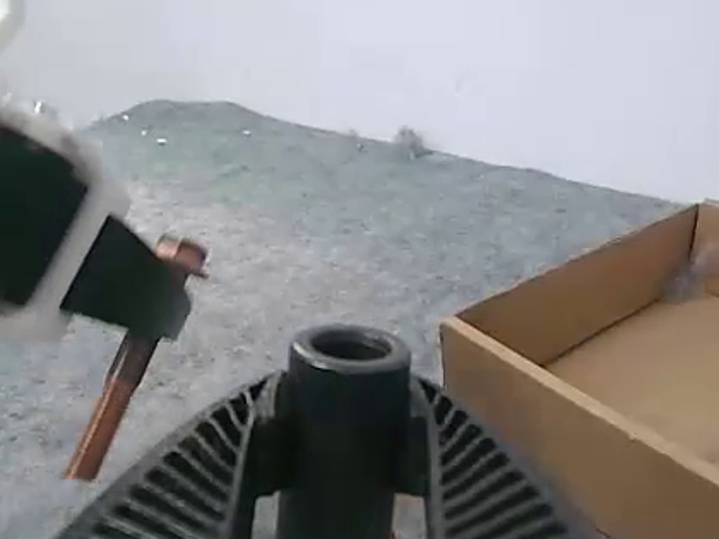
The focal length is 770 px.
> Say the depth of the spot at x=324, y=267.
15.3 inches
> Depth reading at the black sleeve seen at x=344, y=461?
4.6 inches
> Could you tell me how far apart the black sleeve seen at x=344, y=461 and the spot at x=522, y=144 really are?
16.3 inches
